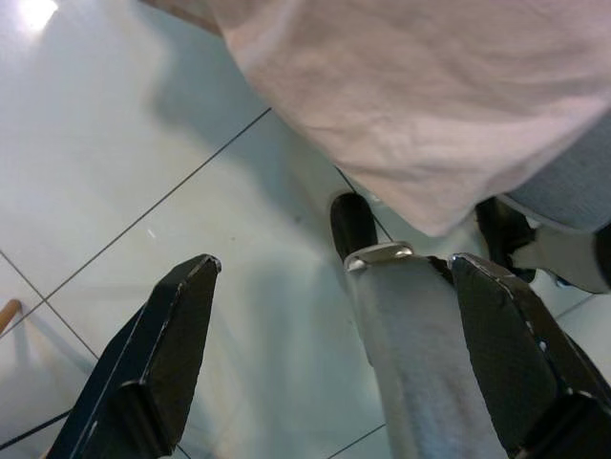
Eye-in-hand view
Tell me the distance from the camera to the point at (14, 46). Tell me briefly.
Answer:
Maybe 26.1 inches.
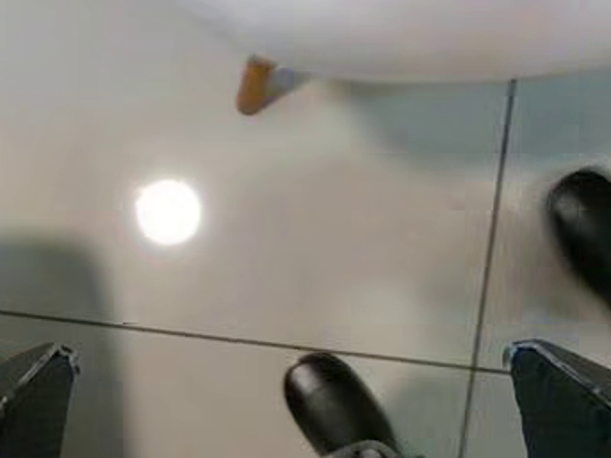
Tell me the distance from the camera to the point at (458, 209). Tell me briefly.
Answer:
Maybe 28.0 inches.
